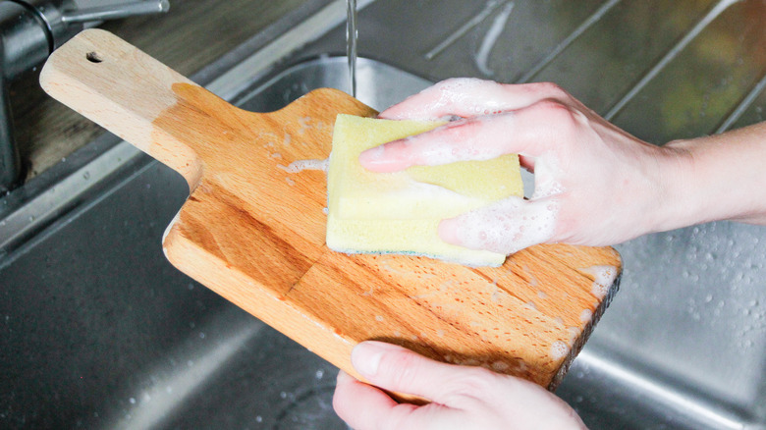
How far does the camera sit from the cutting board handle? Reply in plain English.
The cutting board handle sits about 21.2 inches away.
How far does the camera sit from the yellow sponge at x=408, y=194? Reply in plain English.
The yellow sponge at x=408, y=194 sits about 19.7 inches away.
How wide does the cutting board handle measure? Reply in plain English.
I'd say 1.8 inches.
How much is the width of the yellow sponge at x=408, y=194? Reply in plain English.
2.6 inches, roughly.
